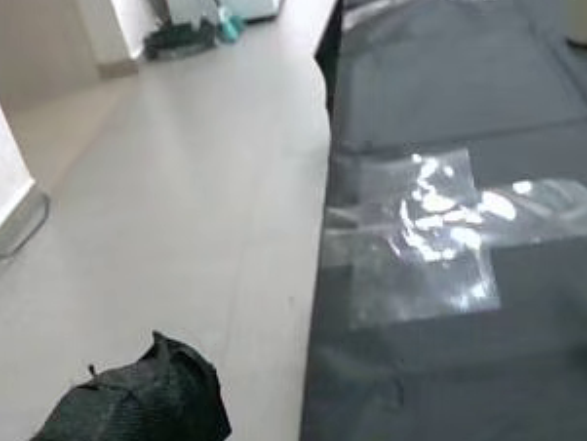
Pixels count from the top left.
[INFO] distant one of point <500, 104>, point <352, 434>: point <500, 104>
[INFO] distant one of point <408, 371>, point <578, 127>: point <578, 127>
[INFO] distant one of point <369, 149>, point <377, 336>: point <369, 149>
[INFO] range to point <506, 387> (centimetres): 24.5
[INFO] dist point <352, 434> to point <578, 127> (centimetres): 26.2
